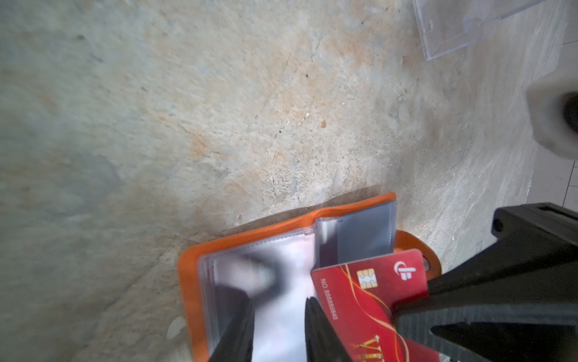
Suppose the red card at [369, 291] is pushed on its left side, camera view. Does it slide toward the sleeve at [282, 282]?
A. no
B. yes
A.

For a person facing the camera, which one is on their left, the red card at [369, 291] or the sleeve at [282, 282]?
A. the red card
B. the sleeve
A.

